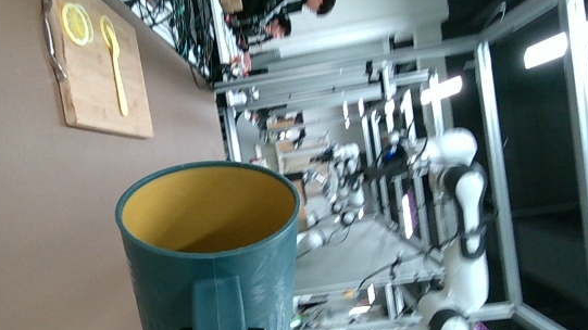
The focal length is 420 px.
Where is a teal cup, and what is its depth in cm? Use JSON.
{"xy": [209, 228], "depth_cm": 21.0}
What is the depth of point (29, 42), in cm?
53.7
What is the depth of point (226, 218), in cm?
20.8
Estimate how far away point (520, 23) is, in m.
1.47
